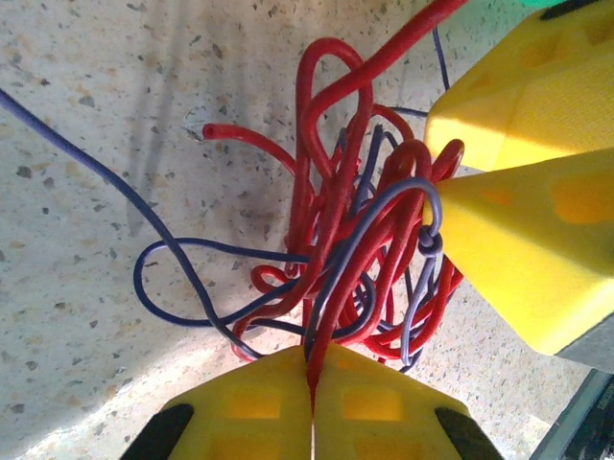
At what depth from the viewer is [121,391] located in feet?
0.308

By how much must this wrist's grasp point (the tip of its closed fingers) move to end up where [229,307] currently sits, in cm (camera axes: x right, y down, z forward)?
(-2.4, -1.1, 1.7)

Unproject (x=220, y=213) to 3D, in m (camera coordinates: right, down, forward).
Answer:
(-0.024, -0.005, 0.104)

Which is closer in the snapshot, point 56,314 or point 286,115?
point 56,314

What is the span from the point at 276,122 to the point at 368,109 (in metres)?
0.046

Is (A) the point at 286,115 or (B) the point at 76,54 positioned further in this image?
(A) the point at 286,115

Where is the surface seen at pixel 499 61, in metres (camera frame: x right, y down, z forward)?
(0.047, -0.041, 0.091)

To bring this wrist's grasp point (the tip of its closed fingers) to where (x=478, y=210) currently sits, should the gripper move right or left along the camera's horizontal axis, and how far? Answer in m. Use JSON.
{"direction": "right", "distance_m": 0.031}

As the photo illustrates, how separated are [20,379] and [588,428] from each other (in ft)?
1.638

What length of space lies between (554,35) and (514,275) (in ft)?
0.195

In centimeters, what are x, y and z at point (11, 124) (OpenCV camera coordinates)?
(-5.9, -2.1, 7.4)

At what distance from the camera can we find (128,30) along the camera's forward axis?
0.084 m

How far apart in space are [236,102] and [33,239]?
5.9 centimetres

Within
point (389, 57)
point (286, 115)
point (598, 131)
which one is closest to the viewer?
point (389, 57)

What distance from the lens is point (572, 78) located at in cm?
7.9

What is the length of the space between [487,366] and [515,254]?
7.43 inches

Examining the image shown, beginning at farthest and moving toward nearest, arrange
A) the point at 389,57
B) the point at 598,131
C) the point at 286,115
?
1. the point at 286,115
2. the point at 598,131
3. the point at 389,57

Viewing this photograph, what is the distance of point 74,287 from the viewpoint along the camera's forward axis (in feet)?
0.278

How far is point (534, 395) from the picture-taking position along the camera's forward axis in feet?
0.919

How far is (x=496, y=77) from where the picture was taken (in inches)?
3.50

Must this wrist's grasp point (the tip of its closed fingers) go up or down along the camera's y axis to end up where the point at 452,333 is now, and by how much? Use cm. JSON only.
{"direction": "down", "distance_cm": 2.0}

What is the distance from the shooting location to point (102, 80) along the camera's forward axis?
3.26 inches

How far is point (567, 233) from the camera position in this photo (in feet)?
0.198

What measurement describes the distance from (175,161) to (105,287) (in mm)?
35

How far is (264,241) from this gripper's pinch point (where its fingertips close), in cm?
4.0

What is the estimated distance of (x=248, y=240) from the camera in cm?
11.1
